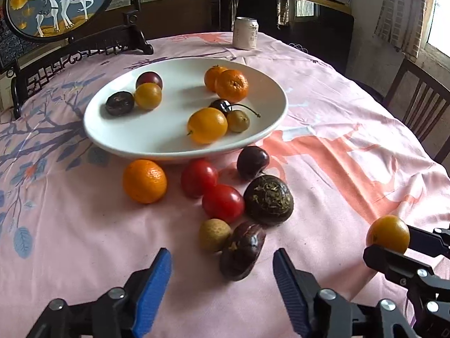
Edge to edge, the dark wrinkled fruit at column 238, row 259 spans 0.02 m.
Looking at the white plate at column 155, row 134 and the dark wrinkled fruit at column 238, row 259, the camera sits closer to the dark wrinkled fruit.
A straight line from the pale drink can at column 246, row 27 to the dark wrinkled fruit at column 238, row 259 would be 0.55 m long.
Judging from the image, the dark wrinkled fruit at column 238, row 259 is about 0.04 m long.
